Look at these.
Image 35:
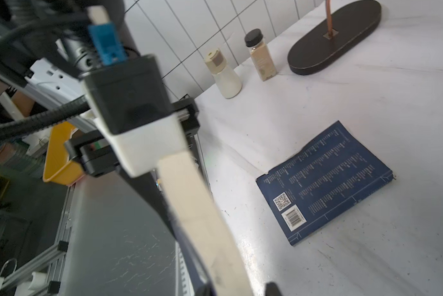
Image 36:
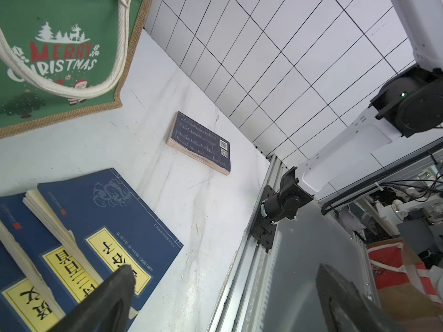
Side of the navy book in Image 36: left.
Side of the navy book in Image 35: right.
